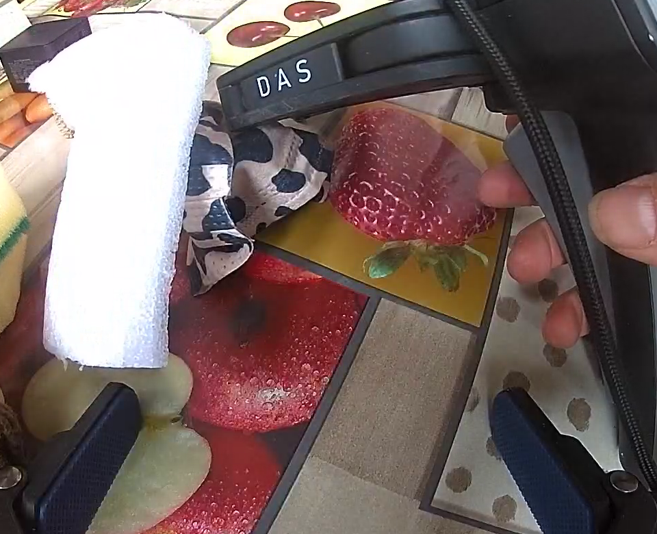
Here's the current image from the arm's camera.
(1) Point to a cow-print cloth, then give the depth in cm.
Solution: (253,179), 13 cm
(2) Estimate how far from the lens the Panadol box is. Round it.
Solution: not visible
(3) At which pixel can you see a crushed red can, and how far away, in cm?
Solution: not in view
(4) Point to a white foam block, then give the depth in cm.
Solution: (123,192), 9 cm
